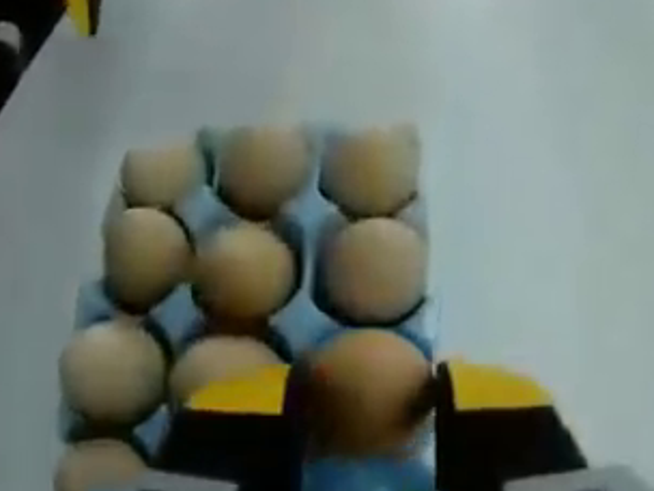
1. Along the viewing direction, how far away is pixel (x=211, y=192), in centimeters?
~19.4 cm
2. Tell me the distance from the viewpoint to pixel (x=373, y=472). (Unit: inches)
~5.6 in
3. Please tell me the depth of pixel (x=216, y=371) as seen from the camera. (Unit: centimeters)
~13.8 cm
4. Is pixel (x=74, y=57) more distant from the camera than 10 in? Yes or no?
yes
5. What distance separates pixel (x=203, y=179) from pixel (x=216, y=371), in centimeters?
~9.4 cm
